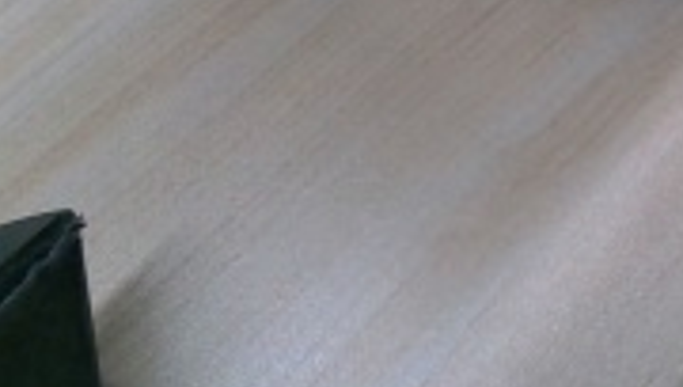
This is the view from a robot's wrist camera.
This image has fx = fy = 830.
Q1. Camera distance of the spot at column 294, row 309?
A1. About 11.0 centimeters

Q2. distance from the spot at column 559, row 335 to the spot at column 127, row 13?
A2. About 8.4 centimeters

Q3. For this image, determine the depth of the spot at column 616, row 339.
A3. About 10.4 centimeters

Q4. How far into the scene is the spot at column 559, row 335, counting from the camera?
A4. About 10.5 centimeters

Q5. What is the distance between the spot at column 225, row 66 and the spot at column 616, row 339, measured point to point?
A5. About 7.0 centimeters

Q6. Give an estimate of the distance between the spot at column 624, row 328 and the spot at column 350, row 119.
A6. About 4.9 centimeters

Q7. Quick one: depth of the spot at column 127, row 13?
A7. About 13.5 centimeters

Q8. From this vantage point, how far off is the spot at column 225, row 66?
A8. About 12.8 centimeters

